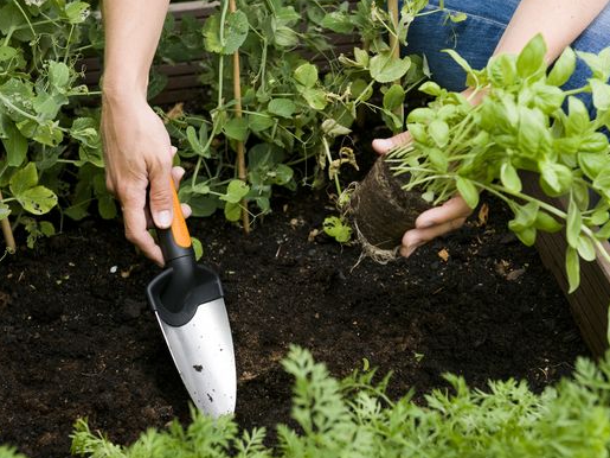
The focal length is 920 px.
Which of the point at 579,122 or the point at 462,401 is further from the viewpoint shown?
the point at 579,122

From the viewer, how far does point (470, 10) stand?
1678 mm

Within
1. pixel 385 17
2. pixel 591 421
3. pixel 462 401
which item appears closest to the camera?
pixel 591 421

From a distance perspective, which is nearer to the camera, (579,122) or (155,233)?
(579,122)

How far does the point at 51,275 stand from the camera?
179 cm

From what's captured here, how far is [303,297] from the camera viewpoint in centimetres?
175

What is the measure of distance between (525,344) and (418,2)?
0.63 m

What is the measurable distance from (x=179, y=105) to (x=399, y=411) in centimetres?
129

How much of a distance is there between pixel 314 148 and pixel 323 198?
0.12m

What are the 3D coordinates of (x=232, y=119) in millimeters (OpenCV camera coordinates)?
(-137, -208, 1746)

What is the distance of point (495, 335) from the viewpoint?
1.64 m

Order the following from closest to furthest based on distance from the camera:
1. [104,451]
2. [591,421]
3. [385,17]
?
[591,421] < [104,451] < [385,17]

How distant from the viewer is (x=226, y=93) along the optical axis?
186cm

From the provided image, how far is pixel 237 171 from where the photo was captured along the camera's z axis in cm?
186

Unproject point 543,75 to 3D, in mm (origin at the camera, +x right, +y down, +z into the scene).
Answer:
(297, -191, 1142)

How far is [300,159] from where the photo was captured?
190 centimetres

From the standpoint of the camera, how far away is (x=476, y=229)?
6.16 feet

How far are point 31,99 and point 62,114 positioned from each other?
0.80 feet

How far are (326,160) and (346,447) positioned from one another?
1.18 meters

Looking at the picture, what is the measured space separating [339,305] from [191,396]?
372mm

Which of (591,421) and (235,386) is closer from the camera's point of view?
(591,421)

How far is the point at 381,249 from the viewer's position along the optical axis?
1580 mm

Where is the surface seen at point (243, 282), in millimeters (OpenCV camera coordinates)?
(-119, 104, 1778)
